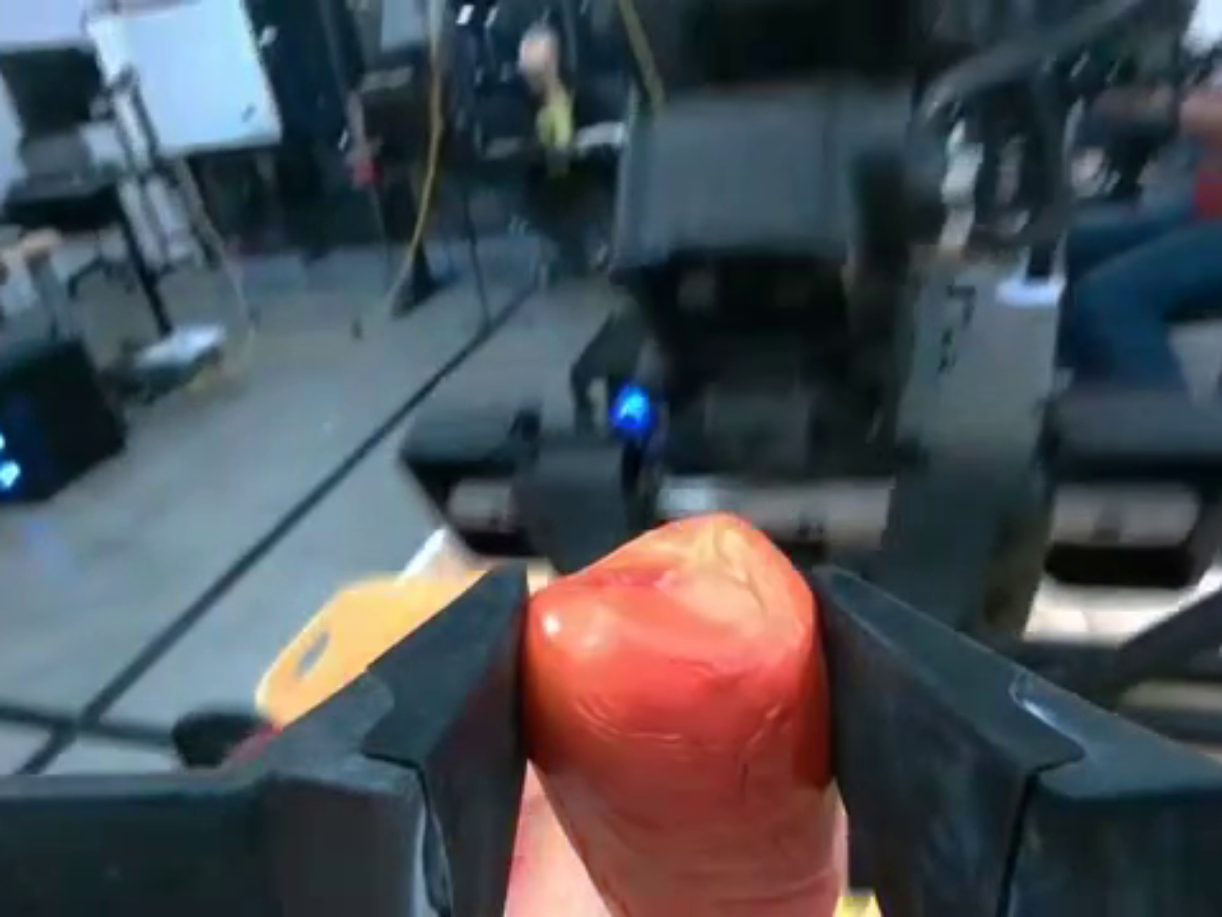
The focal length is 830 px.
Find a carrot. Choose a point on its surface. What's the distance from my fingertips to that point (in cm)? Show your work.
Where the fingertips would meet: pixel (672, 611), depth ~ 11.0 cm
Carrot: pixel (670, 668), depth ~ 8.8 cm
Ahead = object depth - fingertip depth = 8.8 - 11.0 = -2.2 cm
Right of the fingertips ~ -0.2 cm
Down from the fingertips ~ 0.2 cm
Distance = sqrt(ahead**2 + right**2 + down**2) = sqrt((-2.2)**2 + (-0.2)**2 + 0.2**2) = 2.2 cm
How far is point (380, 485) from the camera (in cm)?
284.1
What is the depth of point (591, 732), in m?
0.089
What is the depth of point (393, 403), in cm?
350.9
